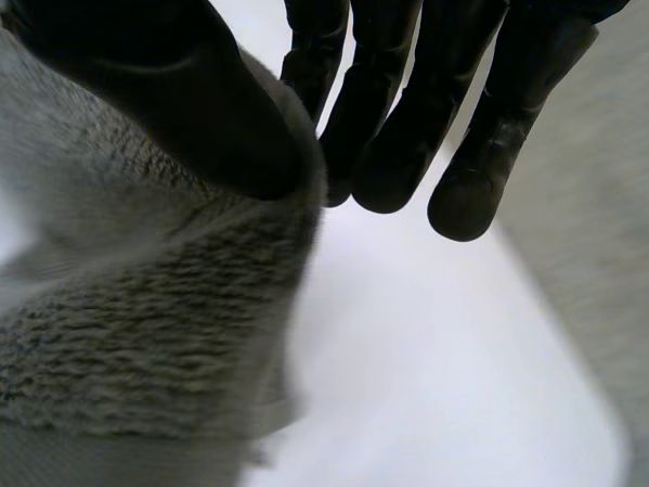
greater camera distance (the surface at (355, 242), the surface at (537, 242)): surface at (537, 242)
the surface at (596, 250) depth estimate (centimetres): 57
camera range to the surface at (428, 298) (centimetres): 53
true distance the surface at (596, 250) to the surface at (428, 298) (centimetres): 25
distance camera to the surface at (569, 150) (centimetres): 56
camera depth of the surface at (558, 201) (centimetres): 59
